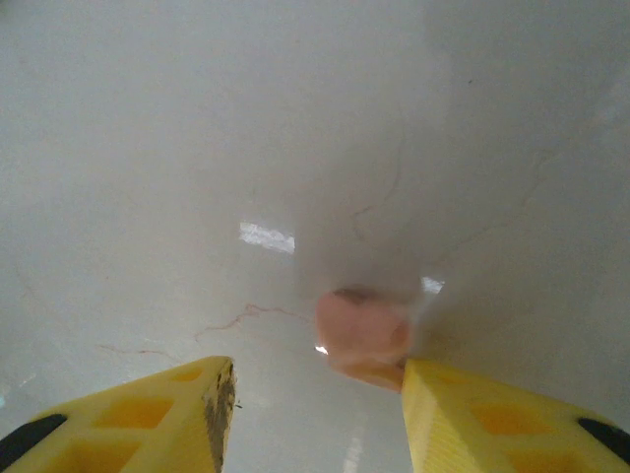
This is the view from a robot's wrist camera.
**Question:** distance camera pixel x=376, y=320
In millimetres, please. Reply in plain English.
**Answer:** It's 91 mm away.

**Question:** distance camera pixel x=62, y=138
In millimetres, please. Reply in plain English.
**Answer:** It's 110 mm away.

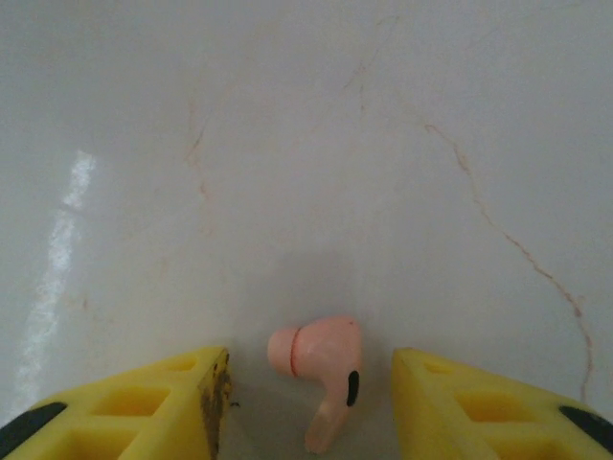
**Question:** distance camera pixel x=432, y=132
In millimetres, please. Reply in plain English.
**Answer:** It's 106 mm away.

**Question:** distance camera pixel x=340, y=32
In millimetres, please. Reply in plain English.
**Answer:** It's 110 mm away.

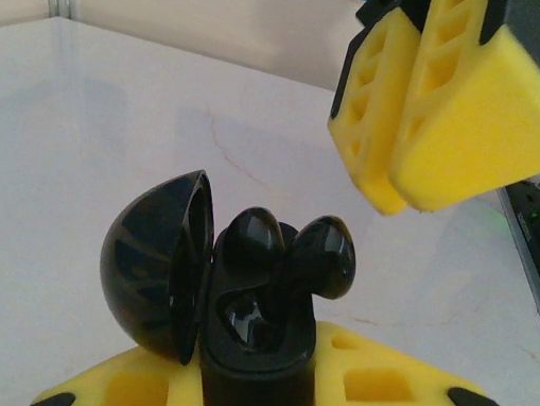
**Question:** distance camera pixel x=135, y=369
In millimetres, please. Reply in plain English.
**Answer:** It's 70 mm away.

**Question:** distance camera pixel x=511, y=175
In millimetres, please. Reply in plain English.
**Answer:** It's 92 mm away.

